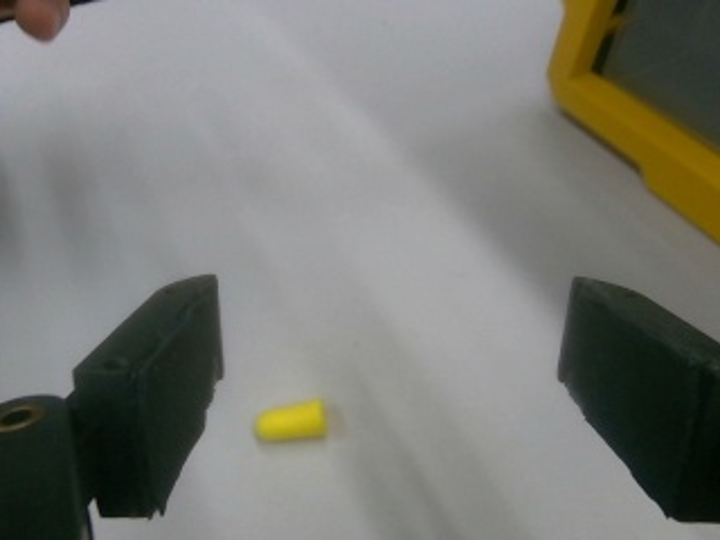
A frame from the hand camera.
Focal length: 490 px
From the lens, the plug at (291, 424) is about 16.3 centimetres away.
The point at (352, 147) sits 25.8 centimetres from the camera.
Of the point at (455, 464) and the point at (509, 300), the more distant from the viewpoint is the point at (509, 300).
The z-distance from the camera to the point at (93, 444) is 6.4 centimetres.
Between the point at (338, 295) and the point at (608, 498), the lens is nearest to the point at (608, 498).
